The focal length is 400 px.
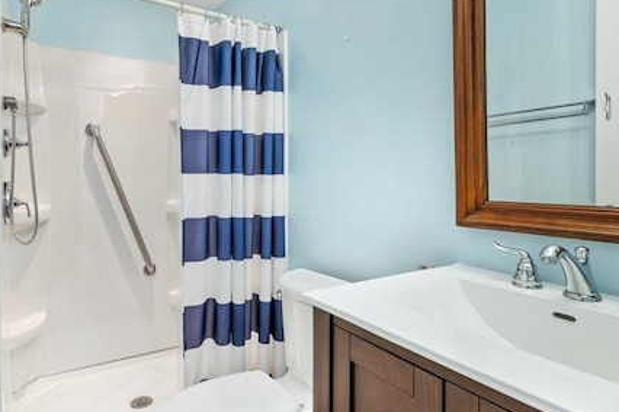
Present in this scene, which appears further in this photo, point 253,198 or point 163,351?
point 163,351

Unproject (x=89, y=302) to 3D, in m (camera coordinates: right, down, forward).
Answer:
(-1.24, 0.54, 2.17)

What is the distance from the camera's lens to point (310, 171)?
1.75m

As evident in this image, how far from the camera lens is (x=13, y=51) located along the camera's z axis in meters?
1.68

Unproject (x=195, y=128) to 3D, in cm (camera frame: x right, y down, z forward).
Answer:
(-46, -31, 154)

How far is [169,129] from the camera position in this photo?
2.36 m

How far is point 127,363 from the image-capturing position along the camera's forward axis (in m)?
2.28

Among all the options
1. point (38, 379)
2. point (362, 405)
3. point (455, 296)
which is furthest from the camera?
point (38, 379)

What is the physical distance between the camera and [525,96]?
110cm

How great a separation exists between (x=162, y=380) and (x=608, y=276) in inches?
78.8

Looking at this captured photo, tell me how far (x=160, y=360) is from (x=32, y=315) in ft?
2.46

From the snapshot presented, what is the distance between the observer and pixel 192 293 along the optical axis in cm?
158

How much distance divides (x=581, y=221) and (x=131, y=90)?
7.08 feet

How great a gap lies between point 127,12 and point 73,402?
2.14 meters

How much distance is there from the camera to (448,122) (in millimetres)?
1239

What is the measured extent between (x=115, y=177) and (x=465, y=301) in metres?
1.87

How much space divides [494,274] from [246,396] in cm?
84

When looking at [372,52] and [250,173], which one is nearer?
[372,52]

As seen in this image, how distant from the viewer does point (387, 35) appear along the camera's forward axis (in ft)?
4.58

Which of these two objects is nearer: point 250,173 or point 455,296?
point 455,296

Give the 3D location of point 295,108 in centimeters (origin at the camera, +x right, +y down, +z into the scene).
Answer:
(-7, -45, 181)

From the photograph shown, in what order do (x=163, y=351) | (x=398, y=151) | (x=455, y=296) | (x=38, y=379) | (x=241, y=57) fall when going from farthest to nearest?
(x=163, y=351)
(x=38, y=379)
(x=241, y=57)
(x=398, y=151)
(x=455, y=296)

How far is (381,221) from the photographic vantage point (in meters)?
1.46
